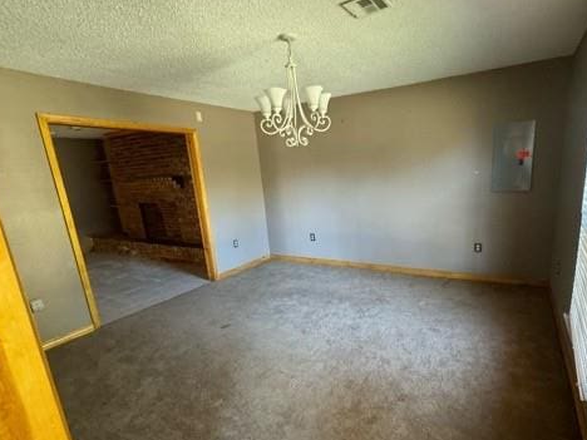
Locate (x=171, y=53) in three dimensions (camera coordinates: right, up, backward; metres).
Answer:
(-0.89, 1.24, -2.65)

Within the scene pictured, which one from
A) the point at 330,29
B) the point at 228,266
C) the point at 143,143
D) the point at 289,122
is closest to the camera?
the point at 330,29

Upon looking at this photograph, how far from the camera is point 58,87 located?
10.4 feet

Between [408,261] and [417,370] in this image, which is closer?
[417,370]

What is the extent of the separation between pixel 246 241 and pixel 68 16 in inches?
130

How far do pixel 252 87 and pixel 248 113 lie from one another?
139 centimetres

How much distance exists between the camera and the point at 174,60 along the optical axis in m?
2.80

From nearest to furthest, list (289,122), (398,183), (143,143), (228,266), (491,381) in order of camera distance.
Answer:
(491,381), (289,122), (398,183), (228,266), (143,143)

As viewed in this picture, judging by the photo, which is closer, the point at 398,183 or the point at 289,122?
the point at 289,122

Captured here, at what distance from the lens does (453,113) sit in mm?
3437

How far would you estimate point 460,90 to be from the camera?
3365 mm

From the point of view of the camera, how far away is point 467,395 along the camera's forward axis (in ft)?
5.67

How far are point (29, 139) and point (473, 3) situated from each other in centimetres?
354

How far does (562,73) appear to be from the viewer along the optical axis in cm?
282

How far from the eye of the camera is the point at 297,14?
2.04 metres

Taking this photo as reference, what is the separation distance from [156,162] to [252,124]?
2199 mm

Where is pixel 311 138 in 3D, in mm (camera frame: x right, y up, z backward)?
(302, 1125, -4565)

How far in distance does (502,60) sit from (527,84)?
40 cm

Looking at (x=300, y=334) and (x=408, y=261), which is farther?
(x=408, y=261)

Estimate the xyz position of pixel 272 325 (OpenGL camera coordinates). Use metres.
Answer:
(-0.18, -1.02, -2.98)

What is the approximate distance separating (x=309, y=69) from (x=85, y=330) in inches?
131

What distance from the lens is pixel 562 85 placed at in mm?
2838

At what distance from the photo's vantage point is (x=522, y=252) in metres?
3.17
